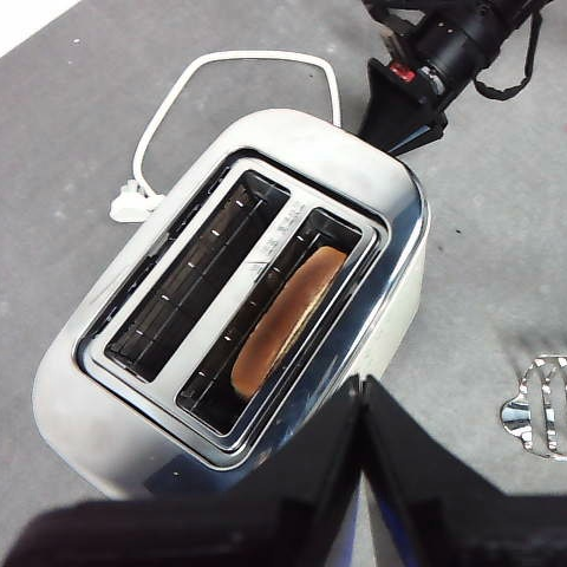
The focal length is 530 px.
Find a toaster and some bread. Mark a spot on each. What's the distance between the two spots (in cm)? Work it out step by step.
Toaster: at (141, 408), depth ≈ 29.7 cm
Bread: at (269, 341), depth ≈ 29.4 cm
Gap across the image ≈ 8.0 cm
Depth gap = 29.7 - 29.4 = 0.3 cm
Straight-line distance = √(gap across the image² + depth gap²) = √(8.0² + 0.3²) = 8.0 cm
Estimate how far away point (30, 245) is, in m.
0.535
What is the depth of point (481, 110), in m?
0.557
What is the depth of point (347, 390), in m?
0.119
